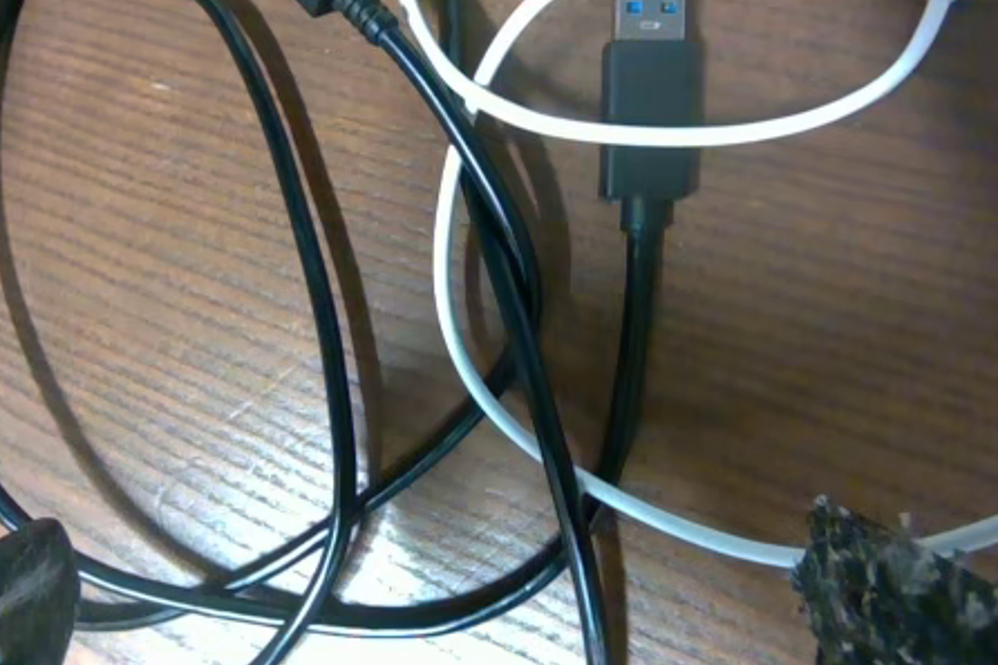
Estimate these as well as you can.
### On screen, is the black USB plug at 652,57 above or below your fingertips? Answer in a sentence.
The black USB plug at 652,57 appears above the fingertips in the picture.

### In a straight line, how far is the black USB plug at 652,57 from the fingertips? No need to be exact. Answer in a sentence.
It's 0.10 metres.

